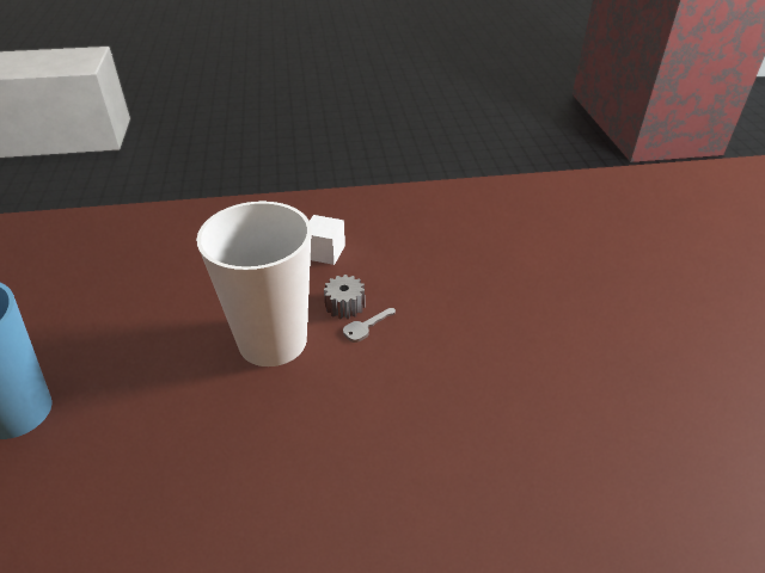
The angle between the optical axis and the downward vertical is 48 degrees.
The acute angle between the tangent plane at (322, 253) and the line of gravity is 0 degrees.
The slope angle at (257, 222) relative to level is 84 degrees.
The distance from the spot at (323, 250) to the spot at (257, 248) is 102mm.
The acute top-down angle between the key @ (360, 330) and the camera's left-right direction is 39 degrees.
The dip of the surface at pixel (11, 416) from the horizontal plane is 84 degrees.
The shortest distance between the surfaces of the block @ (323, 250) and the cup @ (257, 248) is 77mm.
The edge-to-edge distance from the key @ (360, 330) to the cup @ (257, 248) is 31mm.
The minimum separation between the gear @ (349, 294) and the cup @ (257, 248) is 25mm.
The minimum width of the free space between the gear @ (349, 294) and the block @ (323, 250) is 40mm.
